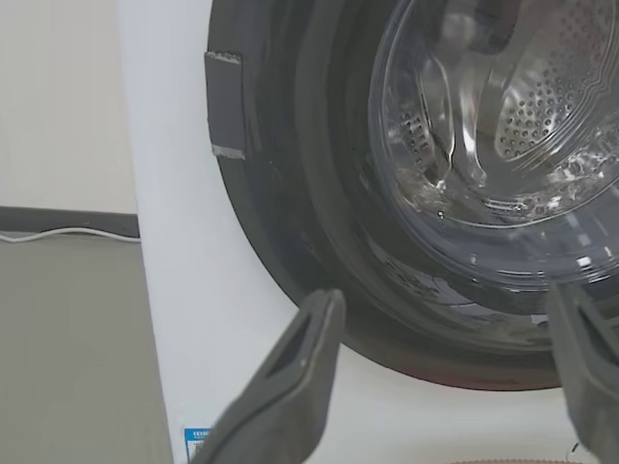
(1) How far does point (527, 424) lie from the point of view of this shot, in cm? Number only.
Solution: 47.1
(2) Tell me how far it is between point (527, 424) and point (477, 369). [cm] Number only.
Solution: 13.7
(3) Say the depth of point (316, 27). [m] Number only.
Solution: 0.290
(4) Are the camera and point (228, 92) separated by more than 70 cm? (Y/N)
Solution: N
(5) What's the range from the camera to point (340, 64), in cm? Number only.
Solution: 30.7
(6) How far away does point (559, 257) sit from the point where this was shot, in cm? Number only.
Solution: 37.8
